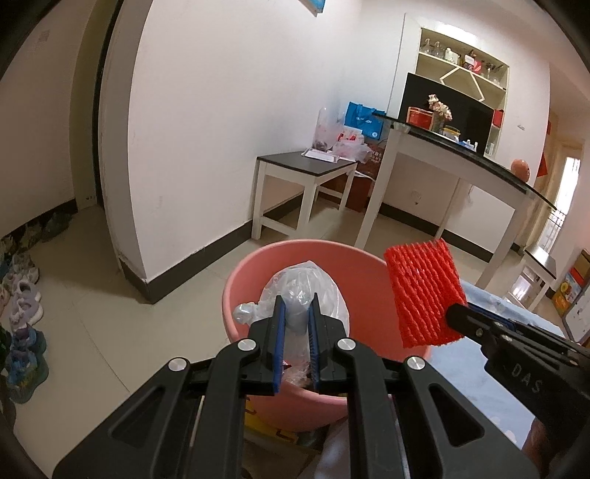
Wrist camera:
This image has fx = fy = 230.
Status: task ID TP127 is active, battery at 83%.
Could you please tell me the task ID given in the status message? TP127
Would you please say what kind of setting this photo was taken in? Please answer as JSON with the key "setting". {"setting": "indoor room in a home"}
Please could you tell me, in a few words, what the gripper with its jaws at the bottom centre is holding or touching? A clear, crumpled plastic bag
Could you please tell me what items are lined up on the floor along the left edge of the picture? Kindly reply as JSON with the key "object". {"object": "shoes"}
What's the z-distance of the pink bucket seen at (258, 269) from the camera? 27.7 centimetres
what is distance between pixel (420, 182) and the pink bucket seen at (258, 269) 191.8 centimetres
